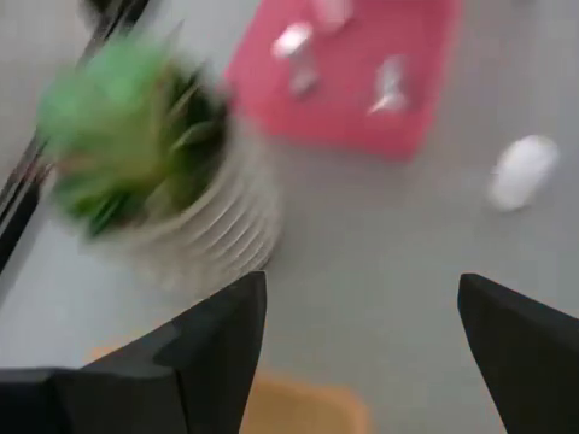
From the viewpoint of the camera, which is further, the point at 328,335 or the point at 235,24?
the point at 235,24

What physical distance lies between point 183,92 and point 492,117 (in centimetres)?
27.7

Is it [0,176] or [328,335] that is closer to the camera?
[328,335]

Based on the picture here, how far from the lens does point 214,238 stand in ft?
0.829

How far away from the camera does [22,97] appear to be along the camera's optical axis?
5.732 ft

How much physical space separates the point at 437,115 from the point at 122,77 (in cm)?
26.9

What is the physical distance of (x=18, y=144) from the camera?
64.21 inches

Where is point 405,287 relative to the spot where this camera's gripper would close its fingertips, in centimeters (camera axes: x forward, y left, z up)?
(19.3, -7.1, -3.6)

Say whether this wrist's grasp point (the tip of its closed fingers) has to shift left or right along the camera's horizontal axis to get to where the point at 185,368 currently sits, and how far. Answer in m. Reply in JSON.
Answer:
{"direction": "left", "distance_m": 0.037}

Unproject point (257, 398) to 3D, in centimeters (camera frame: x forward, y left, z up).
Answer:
(29.2, 2.3, -13.5)

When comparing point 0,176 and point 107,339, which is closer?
point 107,339

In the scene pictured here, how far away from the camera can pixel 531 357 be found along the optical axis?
70 mm

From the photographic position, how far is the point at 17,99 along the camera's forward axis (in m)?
1.741

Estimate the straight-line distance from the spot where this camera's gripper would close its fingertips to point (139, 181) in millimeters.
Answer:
153

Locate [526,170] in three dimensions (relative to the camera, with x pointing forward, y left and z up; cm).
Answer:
(26.1, -16.8, 3.3)

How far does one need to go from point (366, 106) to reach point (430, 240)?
0.152m

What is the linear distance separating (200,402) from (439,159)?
32.4 centimetres

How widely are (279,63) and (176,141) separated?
243mm

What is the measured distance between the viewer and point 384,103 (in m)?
0.353

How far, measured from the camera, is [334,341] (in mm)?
296

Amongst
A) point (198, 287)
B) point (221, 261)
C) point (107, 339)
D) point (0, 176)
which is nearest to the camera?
point (221, 261)

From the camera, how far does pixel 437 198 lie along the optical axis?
12.84 inches

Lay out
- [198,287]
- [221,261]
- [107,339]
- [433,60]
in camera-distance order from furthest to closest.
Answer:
[433,60]
[107,339]
[198,287]
[221,261]

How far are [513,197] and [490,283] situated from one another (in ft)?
0.777

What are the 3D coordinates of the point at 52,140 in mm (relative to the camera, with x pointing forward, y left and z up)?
(231, 131, 43)

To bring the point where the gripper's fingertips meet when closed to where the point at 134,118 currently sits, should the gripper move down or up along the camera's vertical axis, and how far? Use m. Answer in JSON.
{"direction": "up", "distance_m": 0.070}

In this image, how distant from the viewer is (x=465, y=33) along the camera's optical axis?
0.395 m
